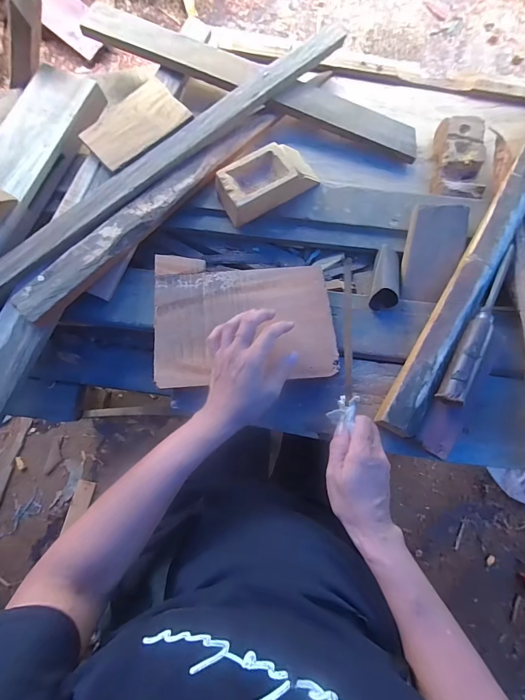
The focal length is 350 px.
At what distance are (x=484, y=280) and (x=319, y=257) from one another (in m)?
0.23

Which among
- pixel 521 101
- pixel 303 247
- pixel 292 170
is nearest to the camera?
pixel 292 170

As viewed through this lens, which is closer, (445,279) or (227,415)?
(227,415)

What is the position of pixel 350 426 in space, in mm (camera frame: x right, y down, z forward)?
(103, 90, 411)

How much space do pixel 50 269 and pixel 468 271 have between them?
55.0 cm

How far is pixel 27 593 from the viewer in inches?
11.30

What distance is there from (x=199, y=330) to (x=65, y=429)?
891 millimetres

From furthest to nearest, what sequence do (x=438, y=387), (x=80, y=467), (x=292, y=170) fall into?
(x=80, y=467) > (x=292, y=170) > (x=438, y=387)

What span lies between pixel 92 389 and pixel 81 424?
212 mm

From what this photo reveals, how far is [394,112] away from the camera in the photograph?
0.61 metres

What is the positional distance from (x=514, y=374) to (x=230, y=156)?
1.696ft

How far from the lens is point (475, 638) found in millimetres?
998

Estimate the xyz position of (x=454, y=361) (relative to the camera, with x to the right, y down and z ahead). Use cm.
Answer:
(23.8, 1.4, 43.4)

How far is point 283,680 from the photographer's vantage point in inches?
8.35

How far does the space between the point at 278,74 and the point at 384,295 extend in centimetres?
38.0

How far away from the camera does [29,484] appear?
1097 millimetres

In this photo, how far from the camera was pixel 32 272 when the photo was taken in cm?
46.6

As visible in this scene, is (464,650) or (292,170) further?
(292,170)

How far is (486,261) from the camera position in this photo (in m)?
0.47

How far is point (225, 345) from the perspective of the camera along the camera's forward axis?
16.36 inches

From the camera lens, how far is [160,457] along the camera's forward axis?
0.36 meters

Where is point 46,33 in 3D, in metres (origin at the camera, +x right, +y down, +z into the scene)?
(-0.867, -1.269, 1.404)

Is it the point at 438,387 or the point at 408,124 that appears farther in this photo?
the point at 408,124
